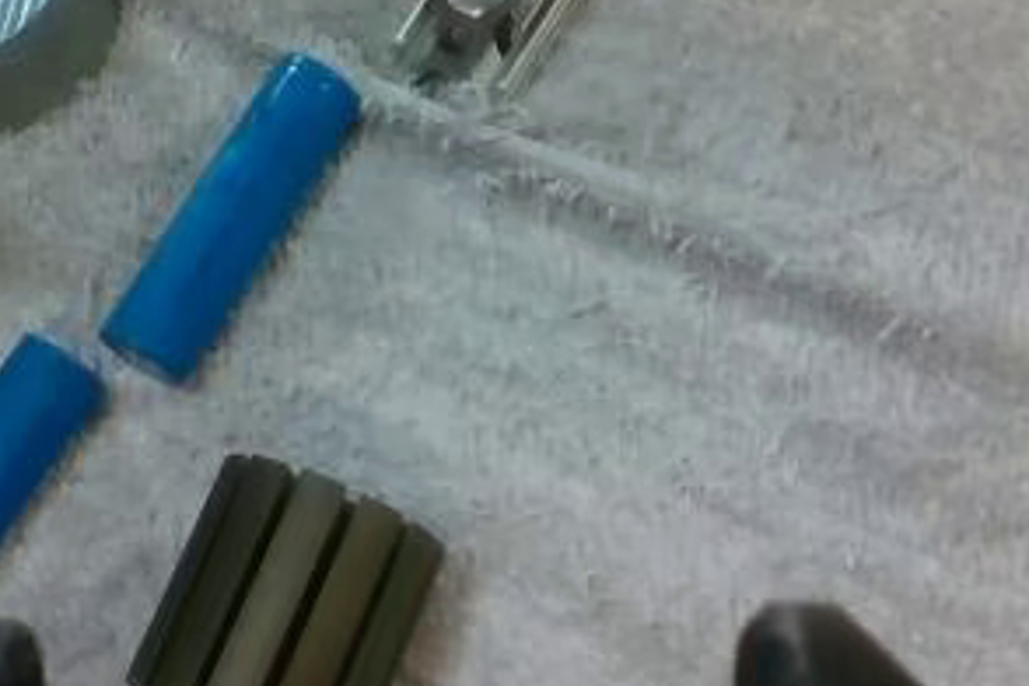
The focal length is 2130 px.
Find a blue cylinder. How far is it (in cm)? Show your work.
Pixel: (264, 176)
Opposite edges: (140, 364), (331, 70)
Size in the image = √((331 - 140)² + (364 - 70)²) = 351 px
Actual size ≈ 6.6 cm
Depth = focal length · actual size / size in the image = 2130 · 6.6 / 351 = 40.1 cm
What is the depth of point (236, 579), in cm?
33.2
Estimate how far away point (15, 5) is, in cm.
40.1
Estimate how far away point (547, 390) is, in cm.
37.3
